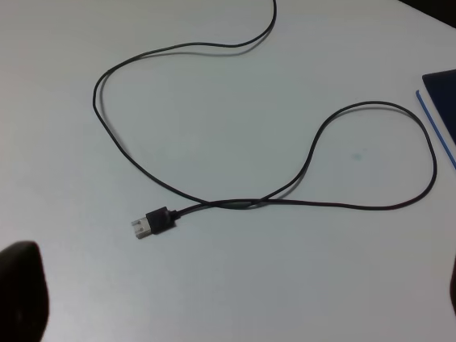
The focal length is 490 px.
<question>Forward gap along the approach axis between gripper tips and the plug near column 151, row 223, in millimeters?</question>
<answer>205 millimeters.</answer>
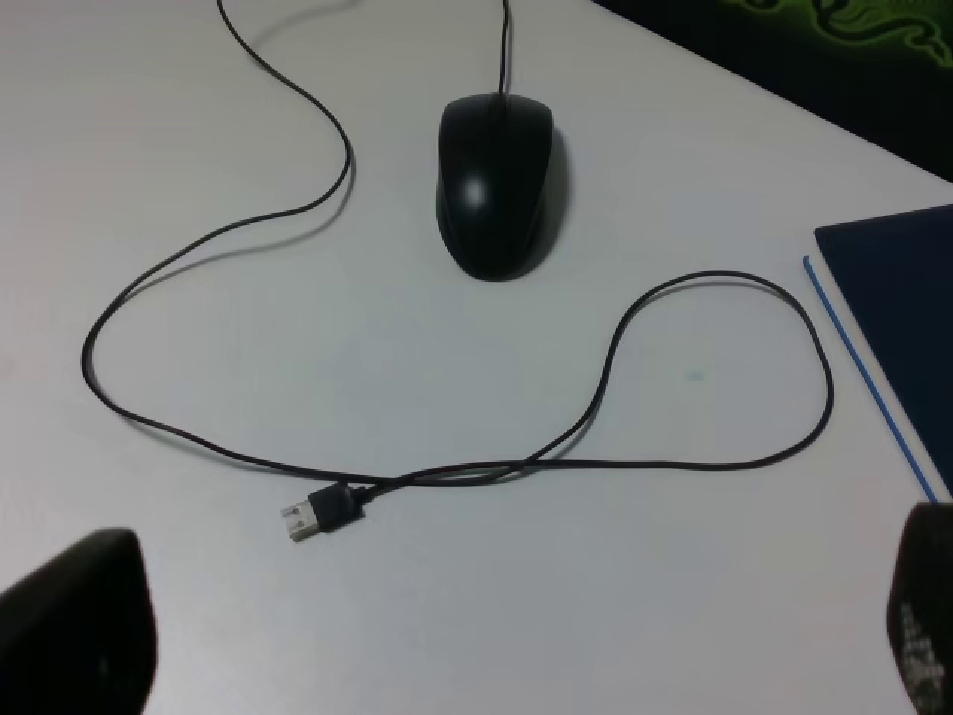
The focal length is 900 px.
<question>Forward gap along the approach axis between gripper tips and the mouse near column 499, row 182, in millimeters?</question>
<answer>304 millimeters.</answer>
